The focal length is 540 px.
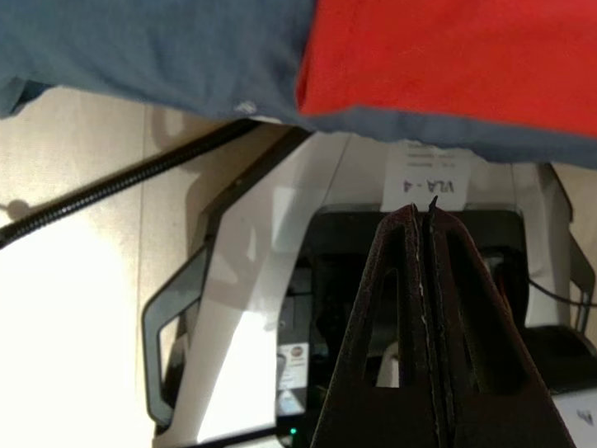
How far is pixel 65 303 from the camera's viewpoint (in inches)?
30.46

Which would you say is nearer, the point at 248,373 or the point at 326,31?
the point at 326,31

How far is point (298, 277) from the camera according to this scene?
610 millimetres

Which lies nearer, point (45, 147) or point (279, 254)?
point (279, 254)

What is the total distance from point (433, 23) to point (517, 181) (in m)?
0.44

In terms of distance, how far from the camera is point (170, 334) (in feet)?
1.99

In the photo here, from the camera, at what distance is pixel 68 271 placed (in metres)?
0.76

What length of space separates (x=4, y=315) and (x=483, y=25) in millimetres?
742

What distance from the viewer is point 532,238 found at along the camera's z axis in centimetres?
62.8

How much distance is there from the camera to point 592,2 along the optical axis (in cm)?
21.1

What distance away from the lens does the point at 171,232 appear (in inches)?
30.62

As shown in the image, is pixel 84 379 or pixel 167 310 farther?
pixel 84 379

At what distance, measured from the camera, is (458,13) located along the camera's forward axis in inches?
8.27

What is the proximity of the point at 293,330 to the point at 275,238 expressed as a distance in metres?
0.13

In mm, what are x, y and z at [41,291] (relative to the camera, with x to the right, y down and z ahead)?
(-337, 91, 761)

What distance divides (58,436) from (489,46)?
84.4 cm

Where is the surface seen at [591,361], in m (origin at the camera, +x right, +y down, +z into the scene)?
(0.219, 0.103, 0.371)

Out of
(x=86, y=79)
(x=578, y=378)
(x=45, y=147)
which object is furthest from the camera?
(x=45, y=147)

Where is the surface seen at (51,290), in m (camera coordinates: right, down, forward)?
(-0.326, 0.089, 0.764)

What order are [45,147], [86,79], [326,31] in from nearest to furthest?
[326,31] < [86,79] < [45,147]

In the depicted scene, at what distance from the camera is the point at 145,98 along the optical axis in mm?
289

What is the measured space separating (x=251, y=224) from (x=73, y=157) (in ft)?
0.99

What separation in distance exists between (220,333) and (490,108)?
406mm
